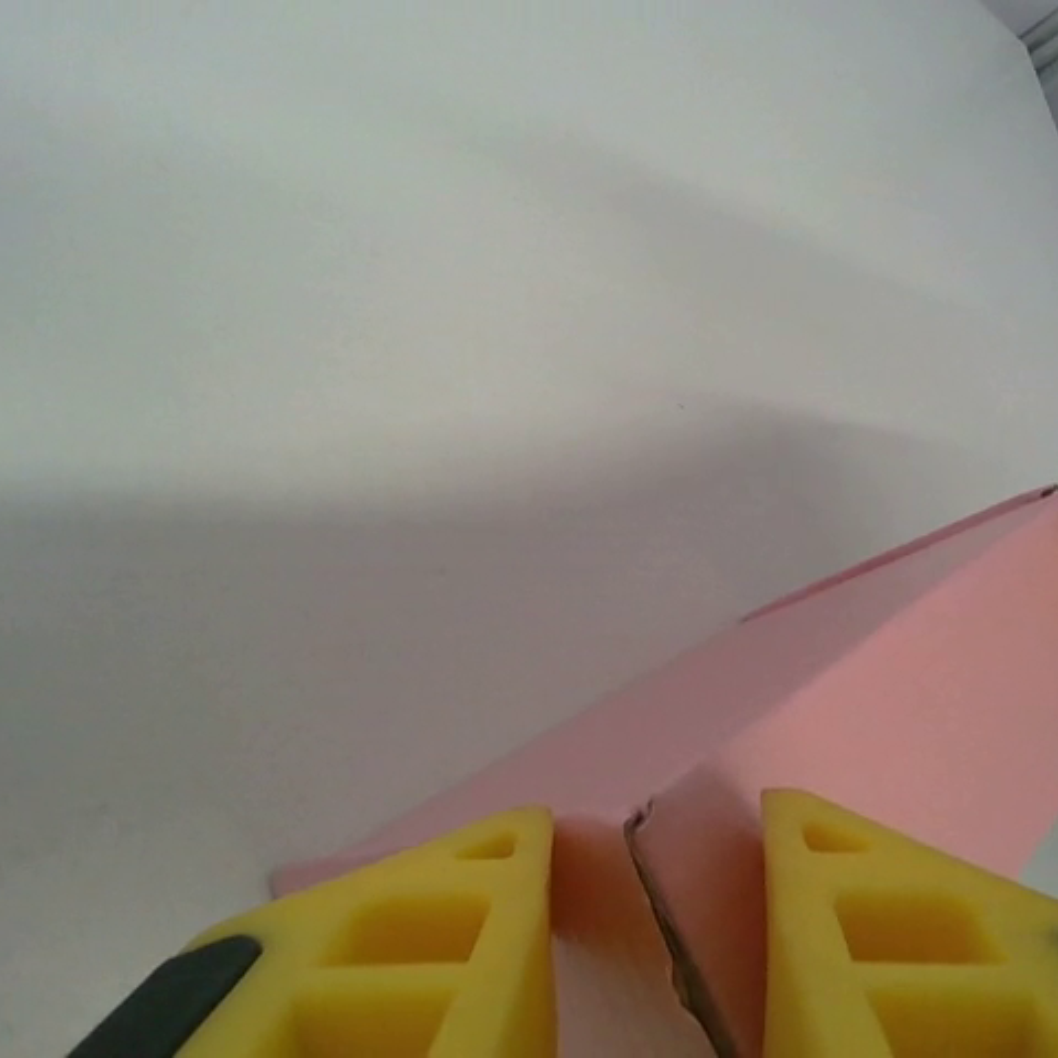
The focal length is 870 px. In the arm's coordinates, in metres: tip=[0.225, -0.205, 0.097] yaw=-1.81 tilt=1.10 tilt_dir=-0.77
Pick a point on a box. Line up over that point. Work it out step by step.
Box: at (931, 684)
Going straight down, the gripper lands at: (676, 849)
Offset right in the picture ≈ 0.047 m
Offset up in the picture ≈ 0.025 m
Picture right, in the arm's axes = (cos(yaw), sin(yaw)) = (cos(-1.81), sin(-1.81)) = (-0.237, -0.972)
Picture up, in the arm's axes = (-sin(yaw), cos(yaw)) = (0.972, -0.237)
Move = offset right · picture right + offset up · picture up = 0.047 · (-0.237, -0.972) + 0.025 · (0.972, -0.237) = (0.013, -0.052) m
Target = tip + move = (0.225, -0.205) + (0.013, -0.052) = (0.238, -0.257) m
Length of the move = √(0.013² + (-0.052)²) = 0.054 m
Lined up before the move (within 0.02 m)? 0.054 ≥ 0.02, so no
